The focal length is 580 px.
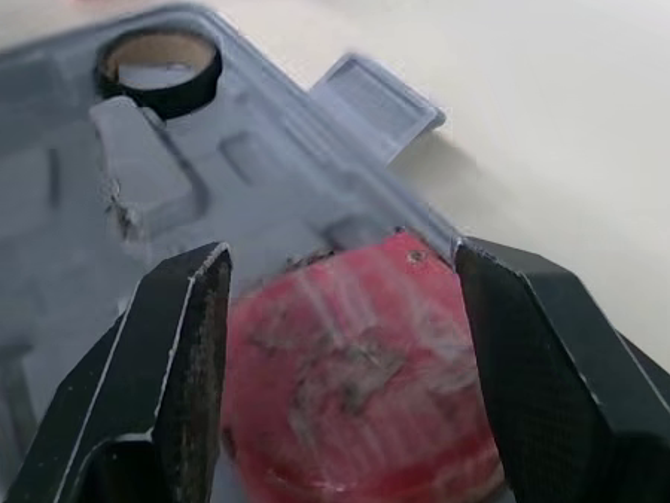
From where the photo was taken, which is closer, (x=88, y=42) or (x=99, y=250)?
(x=99, y=250)

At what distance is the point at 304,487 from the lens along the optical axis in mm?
95

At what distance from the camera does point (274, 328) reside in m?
0.114

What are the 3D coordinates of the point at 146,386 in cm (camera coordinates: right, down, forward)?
(-2.0, 1.4, 6.1)

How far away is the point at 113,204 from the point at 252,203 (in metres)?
0.038

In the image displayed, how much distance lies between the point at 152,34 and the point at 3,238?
9.3cm

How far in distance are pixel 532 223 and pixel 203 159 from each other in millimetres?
93

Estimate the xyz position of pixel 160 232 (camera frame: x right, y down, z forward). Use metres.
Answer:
(-0.046, -0.005, 0.147)

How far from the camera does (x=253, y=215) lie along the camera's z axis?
0.497ft

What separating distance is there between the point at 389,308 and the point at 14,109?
14.8cm

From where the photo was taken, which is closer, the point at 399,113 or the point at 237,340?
the point at 237,340

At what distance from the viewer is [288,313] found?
0.380 ft

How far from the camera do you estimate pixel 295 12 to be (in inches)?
9.28

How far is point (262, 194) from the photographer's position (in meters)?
0.157

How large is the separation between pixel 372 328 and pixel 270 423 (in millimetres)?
27

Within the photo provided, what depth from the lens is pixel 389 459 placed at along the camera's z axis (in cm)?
9.5

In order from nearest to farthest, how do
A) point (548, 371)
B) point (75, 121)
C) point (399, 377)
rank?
point (548, 371) < point (399, 377) < point (75, 121)

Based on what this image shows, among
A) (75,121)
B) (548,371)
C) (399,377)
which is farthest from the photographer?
(75,121)

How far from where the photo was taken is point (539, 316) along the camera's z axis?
0.243 feet

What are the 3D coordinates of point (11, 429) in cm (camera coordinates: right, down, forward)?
(-6.4, 3.5, 10.9)

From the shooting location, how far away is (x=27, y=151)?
0.170m

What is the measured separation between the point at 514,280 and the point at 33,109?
6.61 inches

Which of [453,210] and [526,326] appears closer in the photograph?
[526,326]
